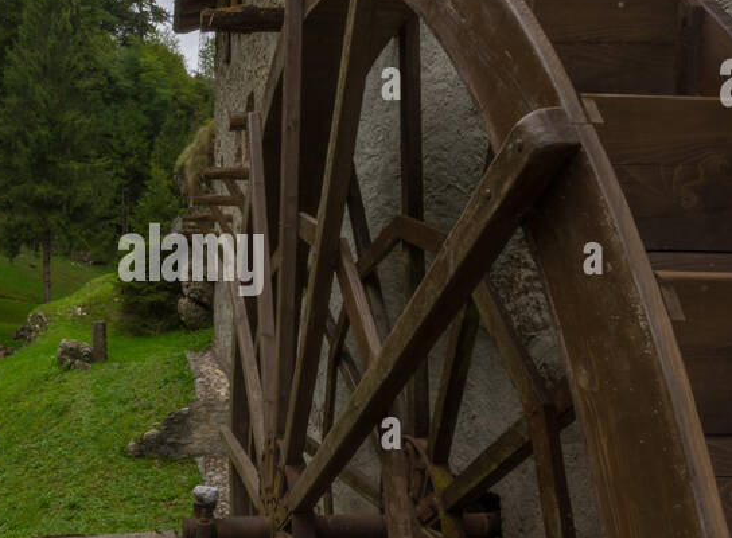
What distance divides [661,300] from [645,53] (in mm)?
1099

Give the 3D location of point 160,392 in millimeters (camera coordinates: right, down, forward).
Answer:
(-3439, 2055, 11891)

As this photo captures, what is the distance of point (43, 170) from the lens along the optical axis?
2512 cm

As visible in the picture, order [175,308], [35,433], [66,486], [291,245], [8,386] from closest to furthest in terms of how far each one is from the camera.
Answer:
[291,245], [66,486], [35,433], [8,386], [175,308]

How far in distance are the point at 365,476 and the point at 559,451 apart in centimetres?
172

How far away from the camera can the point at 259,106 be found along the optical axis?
418 cm

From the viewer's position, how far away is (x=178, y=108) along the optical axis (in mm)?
39546

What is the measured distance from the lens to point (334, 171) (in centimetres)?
277

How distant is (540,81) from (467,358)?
145 centimetres

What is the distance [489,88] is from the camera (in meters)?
1.93

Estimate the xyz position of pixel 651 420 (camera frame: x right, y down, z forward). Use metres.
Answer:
(0.46, 0.27, 1.41)

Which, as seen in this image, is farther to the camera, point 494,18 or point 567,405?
point 567,405

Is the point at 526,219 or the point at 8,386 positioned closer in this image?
the point at 526,219

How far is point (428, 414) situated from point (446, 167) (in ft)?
3.55

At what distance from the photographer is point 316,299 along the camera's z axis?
9.67ft

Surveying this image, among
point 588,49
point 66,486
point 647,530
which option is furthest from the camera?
point 66,486

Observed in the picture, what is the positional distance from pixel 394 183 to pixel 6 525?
7.16m

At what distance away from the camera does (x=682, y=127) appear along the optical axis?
2.00m

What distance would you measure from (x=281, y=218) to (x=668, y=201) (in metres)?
1.66

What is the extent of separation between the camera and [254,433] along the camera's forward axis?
3795 mm

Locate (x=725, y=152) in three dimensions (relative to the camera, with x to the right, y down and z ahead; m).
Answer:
(0.80, -0.26, 2.03)

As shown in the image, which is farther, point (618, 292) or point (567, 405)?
point (567, 405)

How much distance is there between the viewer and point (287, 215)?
129 inches
